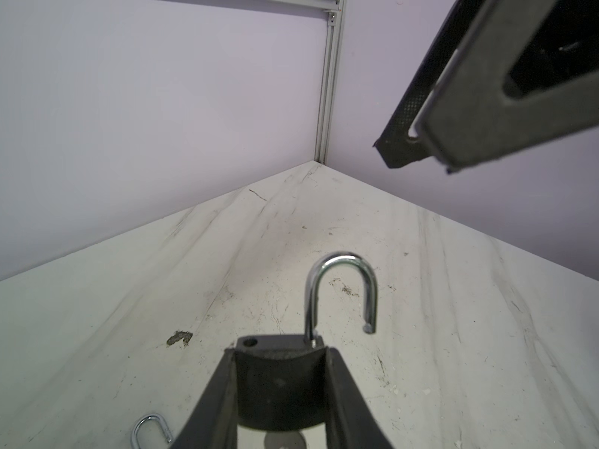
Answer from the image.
1. Tell me how far into the scene the small padlock seen at (280,384) sits, measured from the camera.
86 millimeters.
2. I'm trying to figure out how much farther back point (510,283) is than point (231,420). Any idea?
378 millimeters.
3. Between the steel shackle seen at (343,258) and the small padlock seen at (280,384), how far is it?
46 millimeters.
